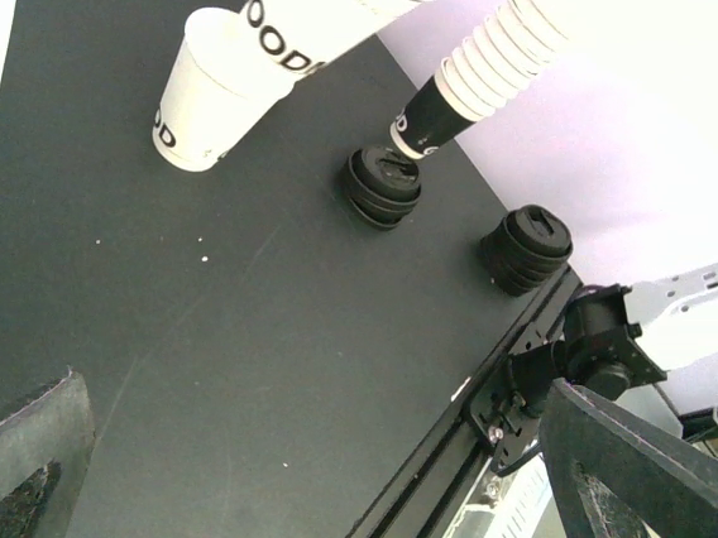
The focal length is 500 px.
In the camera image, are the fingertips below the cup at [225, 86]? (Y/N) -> Y.
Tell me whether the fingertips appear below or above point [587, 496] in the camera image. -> Above.
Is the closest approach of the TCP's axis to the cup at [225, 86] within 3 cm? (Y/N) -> N.
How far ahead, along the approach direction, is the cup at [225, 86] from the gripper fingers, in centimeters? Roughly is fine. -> 28 cm.
